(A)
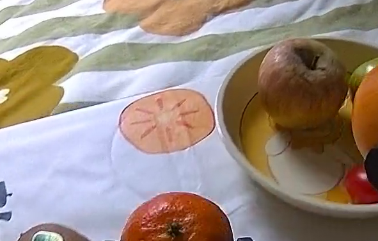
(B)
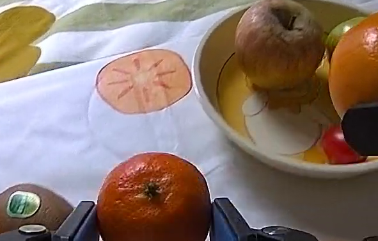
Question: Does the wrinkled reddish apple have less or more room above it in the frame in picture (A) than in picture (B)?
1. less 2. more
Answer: 2. more

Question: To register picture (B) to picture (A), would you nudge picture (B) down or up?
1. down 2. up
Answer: 1. down

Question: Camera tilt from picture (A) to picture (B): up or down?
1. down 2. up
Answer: 1. down

